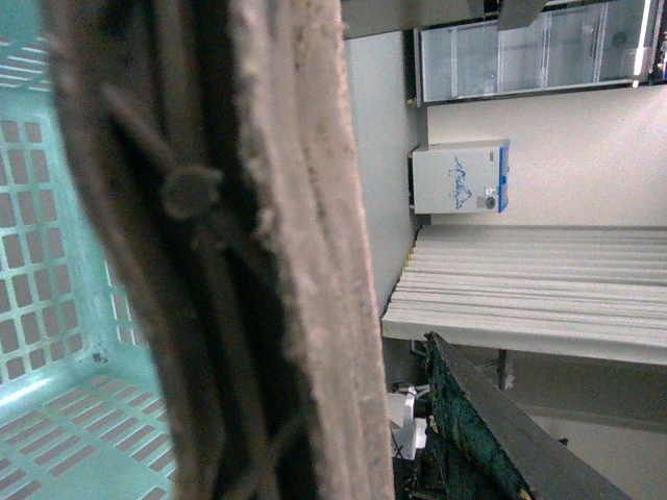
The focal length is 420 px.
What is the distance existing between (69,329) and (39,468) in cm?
9.6

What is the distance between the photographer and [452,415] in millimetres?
81

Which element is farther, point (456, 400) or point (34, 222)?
point (34, 222)

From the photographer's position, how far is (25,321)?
282 mm

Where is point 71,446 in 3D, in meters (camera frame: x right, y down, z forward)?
(-0.168, 0.123, 0.265)

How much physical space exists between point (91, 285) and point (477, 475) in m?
0.322

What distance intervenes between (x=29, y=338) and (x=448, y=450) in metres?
0.310

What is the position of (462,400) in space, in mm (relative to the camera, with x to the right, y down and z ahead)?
(24, 27, 78)

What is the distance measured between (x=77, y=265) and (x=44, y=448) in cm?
12.4

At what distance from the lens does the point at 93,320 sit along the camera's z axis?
321mm

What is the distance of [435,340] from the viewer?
93 mm

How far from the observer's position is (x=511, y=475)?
63mm

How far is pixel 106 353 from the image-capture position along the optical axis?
331 millimetres

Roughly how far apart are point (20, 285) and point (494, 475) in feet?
1.039

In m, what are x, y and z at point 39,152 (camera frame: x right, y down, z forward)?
(-0.199, -0.070, 0.278)

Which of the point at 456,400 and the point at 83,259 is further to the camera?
the point at 83,259

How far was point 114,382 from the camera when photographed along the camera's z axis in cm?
31.9

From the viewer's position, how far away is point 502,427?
0.225 ft

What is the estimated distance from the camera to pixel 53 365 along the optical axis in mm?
301
